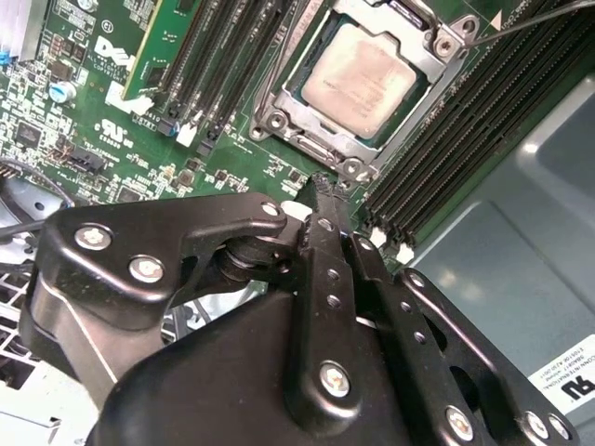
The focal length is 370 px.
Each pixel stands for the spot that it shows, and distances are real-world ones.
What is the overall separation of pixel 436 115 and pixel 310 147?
0.214 ft

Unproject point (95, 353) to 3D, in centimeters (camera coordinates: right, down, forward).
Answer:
(-3.3, 2.2, 6.1)

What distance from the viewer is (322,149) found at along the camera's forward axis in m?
0.190

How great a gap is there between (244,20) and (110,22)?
62 mm

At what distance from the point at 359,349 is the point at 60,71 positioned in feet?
0.613

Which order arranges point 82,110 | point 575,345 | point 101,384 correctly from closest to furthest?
point 101,384
point 575,345
point 82,110

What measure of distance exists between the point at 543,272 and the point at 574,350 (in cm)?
3.4

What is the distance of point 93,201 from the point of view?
214mm

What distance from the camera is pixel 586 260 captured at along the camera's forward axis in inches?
5.37

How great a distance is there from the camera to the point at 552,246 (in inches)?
5.94

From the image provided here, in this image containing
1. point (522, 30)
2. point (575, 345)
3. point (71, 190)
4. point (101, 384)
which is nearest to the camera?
point (101, 384)

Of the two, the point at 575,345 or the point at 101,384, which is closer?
the point at 101,384

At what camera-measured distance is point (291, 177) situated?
8.04 inches

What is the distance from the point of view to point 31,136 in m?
0.193

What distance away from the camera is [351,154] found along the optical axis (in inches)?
7.55

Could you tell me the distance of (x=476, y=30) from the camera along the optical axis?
0.164 meters

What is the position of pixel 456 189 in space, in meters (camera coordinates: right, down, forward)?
(0.090, -0.018, 0.206)

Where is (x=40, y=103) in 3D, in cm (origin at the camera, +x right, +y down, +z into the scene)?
(-13.0, -6.0, 18.5)

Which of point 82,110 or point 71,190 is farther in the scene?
point 71,190

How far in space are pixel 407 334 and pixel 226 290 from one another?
0.051m

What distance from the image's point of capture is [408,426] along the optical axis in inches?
2.66

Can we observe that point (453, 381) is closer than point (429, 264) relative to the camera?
Yes

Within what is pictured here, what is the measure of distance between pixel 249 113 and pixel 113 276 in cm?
13.8
